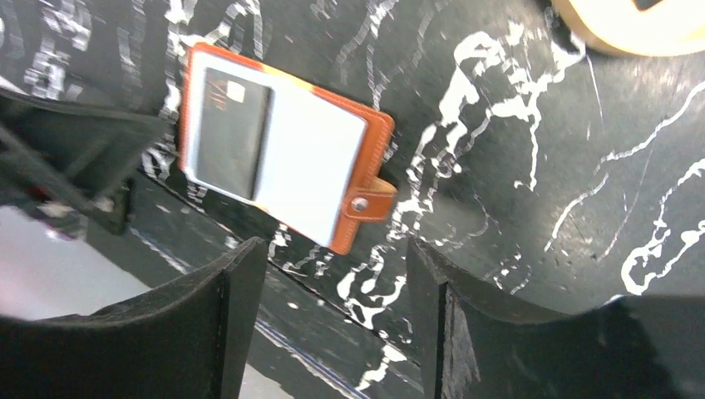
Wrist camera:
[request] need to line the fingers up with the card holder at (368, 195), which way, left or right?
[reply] right
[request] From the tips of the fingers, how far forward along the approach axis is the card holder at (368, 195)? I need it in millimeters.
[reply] 62
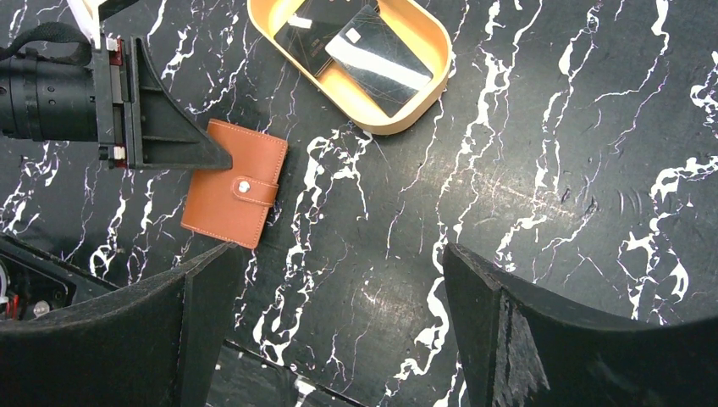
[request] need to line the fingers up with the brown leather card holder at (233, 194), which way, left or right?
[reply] left
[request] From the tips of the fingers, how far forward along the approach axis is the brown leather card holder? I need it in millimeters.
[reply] 143
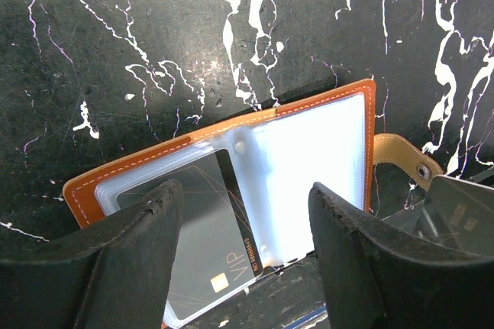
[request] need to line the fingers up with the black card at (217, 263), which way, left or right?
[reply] left
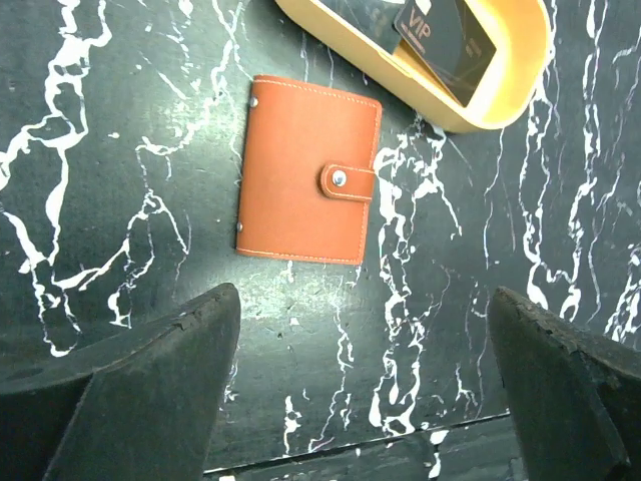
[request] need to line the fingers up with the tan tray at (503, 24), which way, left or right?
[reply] right
